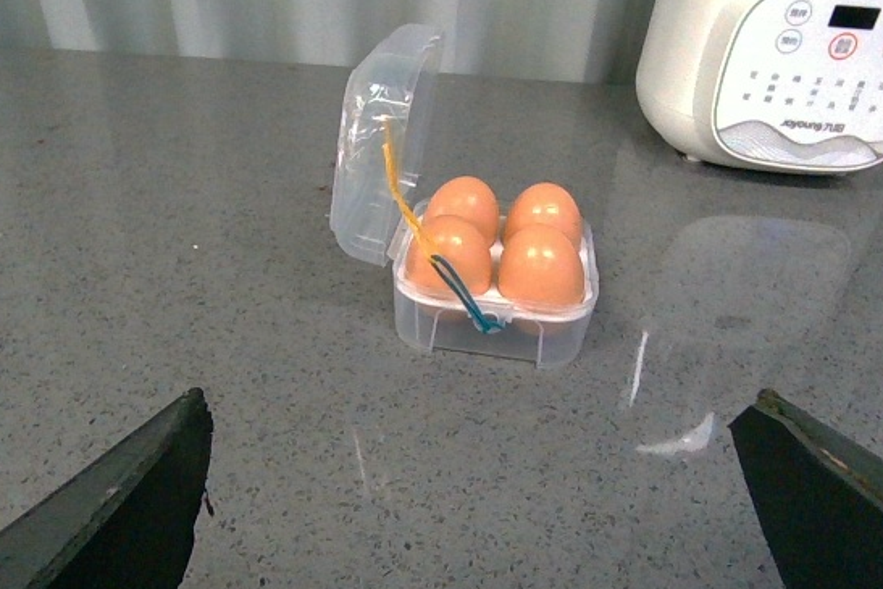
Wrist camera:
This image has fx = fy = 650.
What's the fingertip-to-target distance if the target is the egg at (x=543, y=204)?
About 24.1 centimeters straight-line.
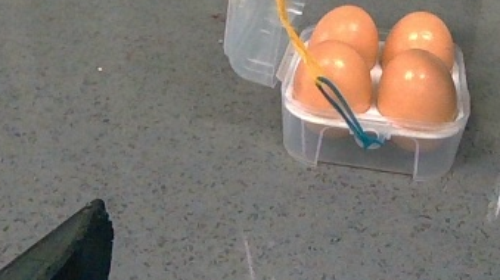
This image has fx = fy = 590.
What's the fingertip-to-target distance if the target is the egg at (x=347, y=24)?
About 23.9 centimeters straight-line.
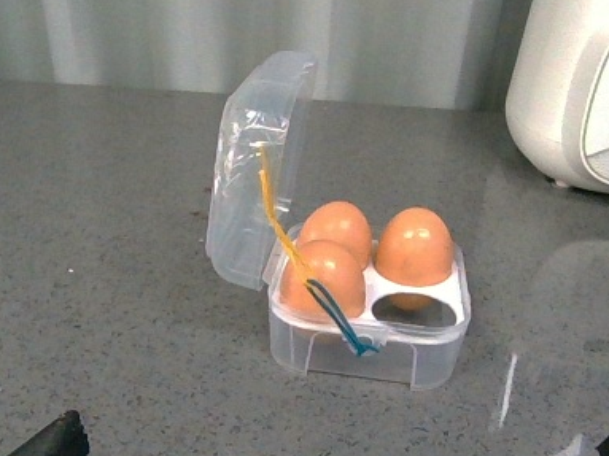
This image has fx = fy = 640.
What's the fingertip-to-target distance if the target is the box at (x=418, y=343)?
About 19.7 centimeters straight-line.
